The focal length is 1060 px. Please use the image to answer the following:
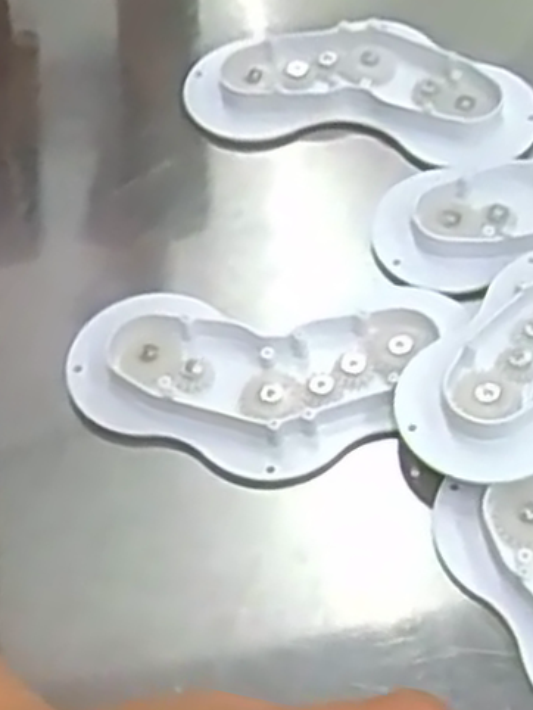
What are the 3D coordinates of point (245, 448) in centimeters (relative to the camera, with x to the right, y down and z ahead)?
(-0.7, 3.3, 37.6)

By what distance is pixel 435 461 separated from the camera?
1.159 ft

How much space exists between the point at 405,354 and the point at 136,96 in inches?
7.66

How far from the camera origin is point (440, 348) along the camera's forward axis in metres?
0.376

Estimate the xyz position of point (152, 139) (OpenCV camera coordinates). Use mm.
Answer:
(-48, -90, 478)

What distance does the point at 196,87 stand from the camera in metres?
0.487

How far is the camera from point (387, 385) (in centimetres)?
37.8

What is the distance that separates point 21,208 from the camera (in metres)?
0.470

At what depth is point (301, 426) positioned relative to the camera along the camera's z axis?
37.4 cm

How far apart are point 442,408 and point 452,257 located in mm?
80

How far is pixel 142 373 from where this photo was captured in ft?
1.295

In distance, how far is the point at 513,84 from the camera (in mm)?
457

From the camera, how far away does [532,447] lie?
1.135 ft

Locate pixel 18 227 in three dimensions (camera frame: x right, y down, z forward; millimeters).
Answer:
(-103, -51, 464)
